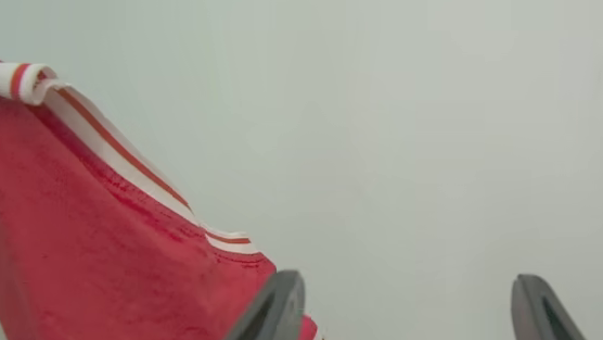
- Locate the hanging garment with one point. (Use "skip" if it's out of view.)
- (101,257)
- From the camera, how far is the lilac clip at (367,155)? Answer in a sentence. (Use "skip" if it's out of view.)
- skip
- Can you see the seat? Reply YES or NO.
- NO
